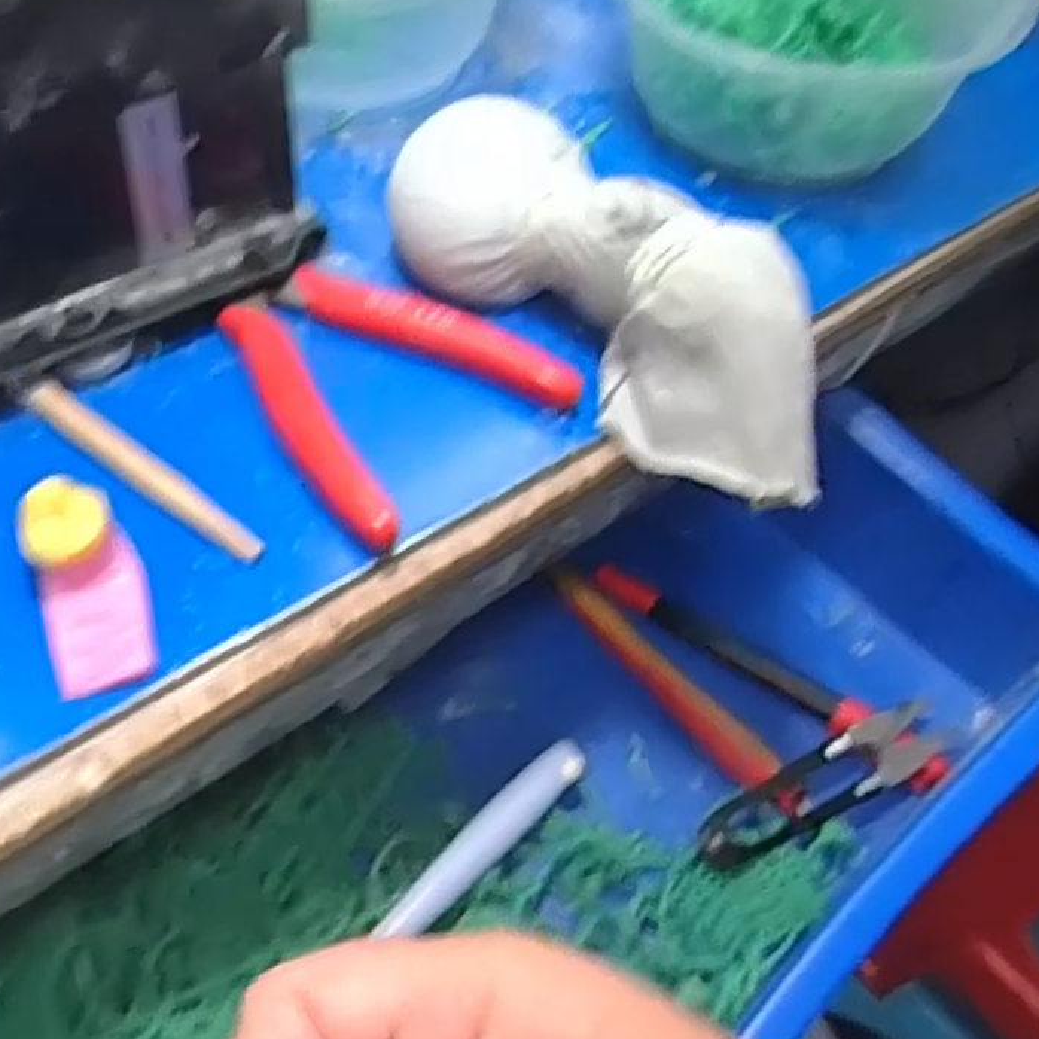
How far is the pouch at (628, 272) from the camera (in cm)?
31.6
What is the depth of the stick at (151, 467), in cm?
29.1
